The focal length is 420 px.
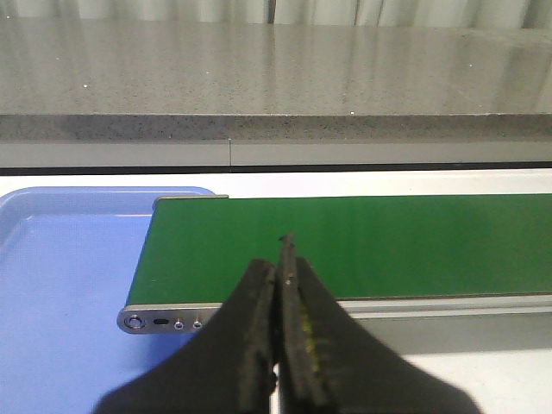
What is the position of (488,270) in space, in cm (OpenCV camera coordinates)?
(18.4, 7.2, 37.1)

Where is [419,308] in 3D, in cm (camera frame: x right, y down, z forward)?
(11.6, 9.8, 34.7)

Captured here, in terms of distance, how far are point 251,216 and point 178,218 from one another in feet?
0.238

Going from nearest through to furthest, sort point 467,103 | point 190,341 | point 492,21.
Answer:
point 190,341, point 467,103, point 492,21

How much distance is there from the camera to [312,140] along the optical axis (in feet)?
2.022

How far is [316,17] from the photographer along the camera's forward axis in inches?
44.50

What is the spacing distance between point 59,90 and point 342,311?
0.672 meters

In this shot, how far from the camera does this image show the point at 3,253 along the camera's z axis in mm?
464

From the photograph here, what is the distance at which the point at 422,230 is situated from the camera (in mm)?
418

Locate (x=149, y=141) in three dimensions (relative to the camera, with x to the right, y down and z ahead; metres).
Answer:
(-0.180, -0.066, 0.601)

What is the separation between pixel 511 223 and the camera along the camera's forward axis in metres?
0.427

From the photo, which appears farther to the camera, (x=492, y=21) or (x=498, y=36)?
(x=492, y=21)

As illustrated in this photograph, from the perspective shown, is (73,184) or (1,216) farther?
(73,184)

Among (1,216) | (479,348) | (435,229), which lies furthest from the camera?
(1,216)

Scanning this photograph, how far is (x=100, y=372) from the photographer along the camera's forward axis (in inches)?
13.66

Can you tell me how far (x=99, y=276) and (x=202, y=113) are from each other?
25.6 centimetres

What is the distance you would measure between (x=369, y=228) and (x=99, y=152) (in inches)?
15.94

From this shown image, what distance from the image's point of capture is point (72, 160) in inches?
24.15

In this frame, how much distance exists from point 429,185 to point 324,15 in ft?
2.267

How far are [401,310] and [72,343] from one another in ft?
0.925

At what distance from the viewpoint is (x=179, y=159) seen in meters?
0.625

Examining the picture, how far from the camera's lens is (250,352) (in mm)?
73

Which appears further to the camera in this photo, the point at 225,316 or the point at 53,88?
the point at 53,88
